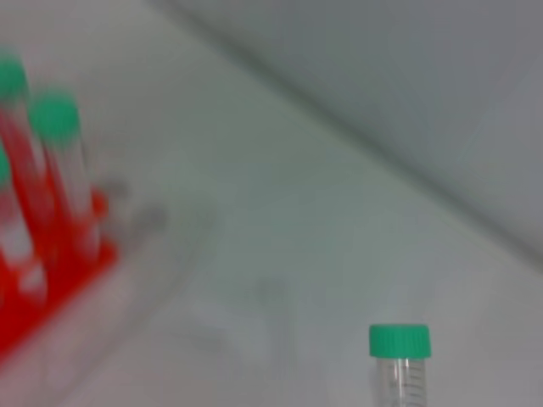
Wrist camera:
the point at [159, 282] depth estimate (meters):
0.30
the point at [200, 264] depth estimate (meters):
0.31
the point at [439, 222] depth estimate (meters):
0.36
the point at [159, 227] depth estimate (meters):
0.32
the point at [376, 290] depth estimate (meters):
0.32
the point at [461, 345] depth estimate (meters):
0.32
